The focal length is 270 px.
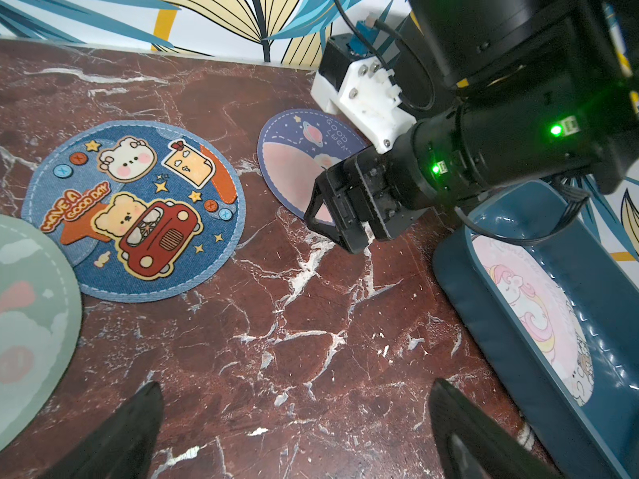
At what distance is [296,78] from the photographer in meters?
0.407

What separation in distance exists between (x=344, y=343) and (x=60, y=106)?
35.6 centimetres

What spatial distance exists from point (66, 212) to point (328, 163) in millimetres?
281

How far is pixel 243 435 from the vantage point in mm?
204

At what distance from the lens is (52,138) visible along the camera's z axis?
227 mm

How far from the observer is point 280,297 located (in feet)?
0.852

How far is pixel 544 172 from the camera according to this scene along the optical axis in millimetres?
148

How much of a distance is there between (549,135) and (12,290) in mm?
342

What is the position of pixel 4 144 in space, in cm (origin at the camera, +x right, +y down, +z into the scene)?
(-27.6, -7.8, 20.9)

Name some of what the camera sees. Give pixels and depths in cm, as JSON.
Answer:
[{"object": "pink unicorn coaster", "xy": [534, 298], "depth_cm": 39.0}, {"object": "blue bear coaster", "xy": [137, 208], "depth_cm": 23.3}]

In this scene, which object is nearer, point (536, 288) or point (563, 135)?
point (563, 135)

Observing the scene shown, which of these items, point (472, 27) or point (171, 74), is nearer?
point (472, 27)

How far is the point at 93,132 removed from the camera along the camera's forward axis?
0.242 metres

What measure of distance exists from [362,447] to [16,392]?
0.259m

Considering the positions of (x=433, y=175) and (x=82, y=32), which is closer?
(x=433, y=175)

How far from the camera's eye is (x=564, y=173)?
5.76 inches

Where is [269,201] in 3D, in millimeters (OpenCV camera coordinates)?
(-57, -40, 299)

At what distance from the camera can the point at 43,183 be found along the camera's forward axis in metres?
0.208
